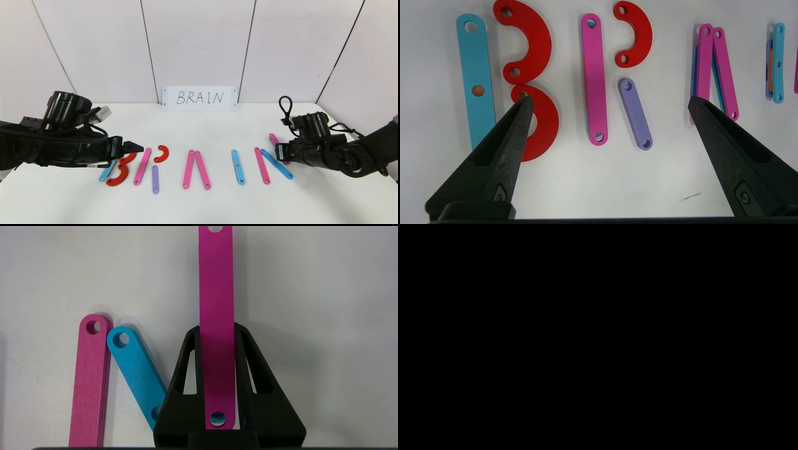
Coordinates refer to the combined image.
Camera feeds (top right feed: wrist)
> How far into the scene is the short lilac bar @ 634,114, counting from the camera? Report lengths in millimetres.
224 millimetres
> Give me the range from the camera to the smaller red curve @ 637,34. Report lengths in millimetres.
217 millimetres
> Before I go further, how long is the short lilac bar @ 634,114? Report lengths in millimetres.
88 millimetres
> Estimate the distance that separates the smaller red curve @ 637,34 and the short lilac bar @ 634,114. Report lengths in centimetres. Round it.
9 centimetres
